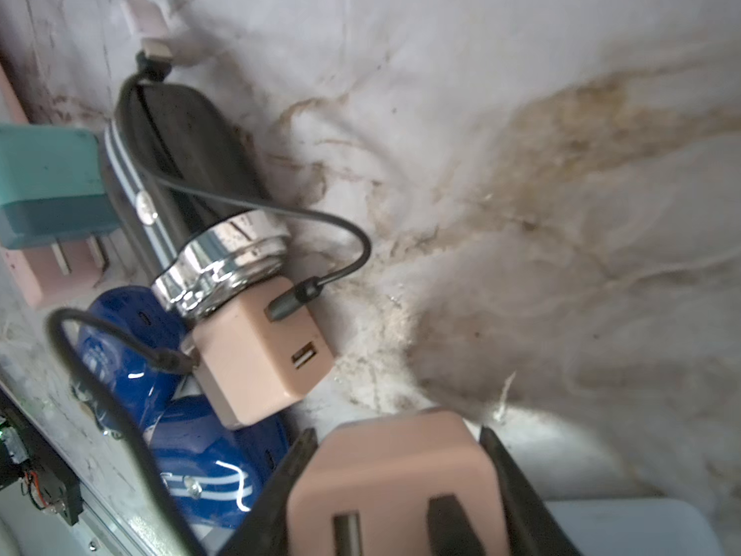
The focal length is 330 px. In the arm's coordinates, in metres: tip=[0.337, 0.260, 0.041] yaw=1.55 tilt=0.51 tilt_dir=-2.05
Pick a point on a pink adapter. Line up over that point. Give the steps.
Pink adapter: pixel (394, 461)
Going straight down, the gripper lands at: (430, 397)
Gap right in the image ≈ 0.012 m, ignoring height (the point only appears left of the landing spot because of the viewpoint)
Gap up in the image ≈ 0.022 m, ignoring height (the point only appears below the landing spot because of the viewpoint)
Image right, in the arm's axes = (cos(yaw), sin(yaw)) = (cos(1.55), sin(1.55)) = (0.021, 1.000)
Image up, in the arm's axes = (-sin(yaw), cos(yaw)) = (-1.000, 0.021)
Move = gap right × image right + gap up × image up = 0.012 × (0.021, 1.000) + 0.022 × (-1.000, 0.021) = (-0.022, 0.012) m
Goal = tip + move = (0.337, 0.260) + (-0.022, 0.012) = (0.315, 0.272) m
Length of the move = √((-0.022)² + 0.012²) = 0.025 m
Lined up before the move (within 0.02 m)? 0.025 ≥ 0.02, so no
